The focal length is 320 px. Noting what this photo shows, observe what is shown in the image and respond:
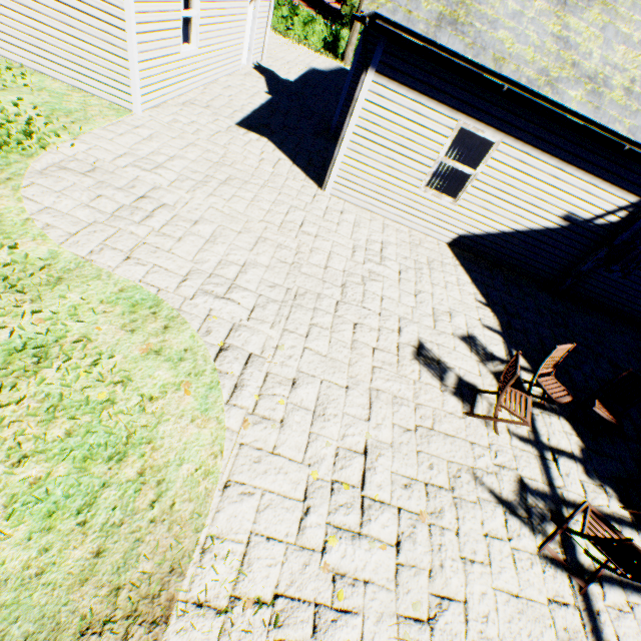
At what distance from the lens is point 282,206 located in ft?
23.4

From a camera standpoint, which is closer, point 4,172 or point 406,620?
point 406,620

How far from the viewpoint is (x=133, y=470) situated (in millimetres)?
3141

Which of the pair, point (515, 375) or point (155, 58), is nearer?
point (515, 375)

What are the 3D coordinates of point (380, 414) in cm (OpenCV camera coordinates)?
(83, 131, 448)

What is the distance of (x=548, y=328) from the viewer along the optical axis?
752cm

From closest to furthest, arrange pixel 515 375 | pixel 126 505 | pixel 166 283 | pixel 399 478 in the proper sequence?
pixel 126 505 < pixel 399 478 < pixel 515 375 < pixel 166 283

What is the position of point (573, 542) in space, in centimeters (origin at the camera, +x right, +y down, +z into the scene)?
(330, 289, 418)

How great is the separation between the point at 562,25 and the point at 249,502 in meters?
9.57

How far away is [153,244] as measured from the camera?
5133 millimetres

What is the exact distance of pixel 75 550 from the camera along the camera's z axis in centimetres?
266

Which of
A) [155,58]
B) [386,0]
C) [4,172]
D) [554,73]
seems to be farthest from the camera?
[386,0]

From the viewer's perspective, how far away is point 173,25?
7.76m

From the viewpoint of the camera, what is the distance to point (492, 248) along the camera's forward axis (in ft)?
27.8

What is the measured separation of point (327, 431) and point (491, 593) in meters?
2.43

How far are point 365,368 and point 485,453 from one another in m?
2.09

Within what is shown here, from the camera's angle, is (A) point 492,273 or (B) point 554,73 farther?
(A) point 492,273

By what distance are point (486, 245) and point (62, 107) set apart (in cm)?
1032

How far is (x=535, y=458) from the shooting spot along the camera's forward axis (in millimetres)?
4879

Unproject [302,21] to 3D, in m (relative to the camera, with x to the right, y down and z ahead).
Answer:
(-1.12, -19.06, 20.44)

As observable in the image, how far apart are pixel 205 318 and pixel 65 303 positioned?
166cm

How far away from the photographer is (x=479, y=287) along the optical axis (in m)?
7.68

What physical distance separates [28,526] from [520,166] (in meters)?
9.57
